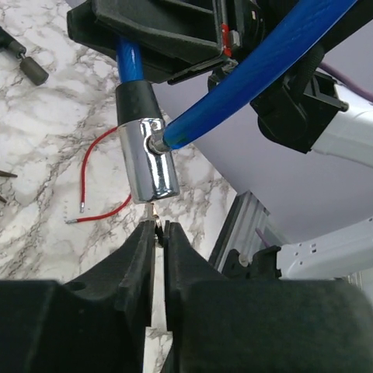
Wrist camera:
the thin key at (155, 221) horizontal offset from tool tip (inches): left: 0.1
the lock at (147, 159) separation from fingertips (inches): 1.4
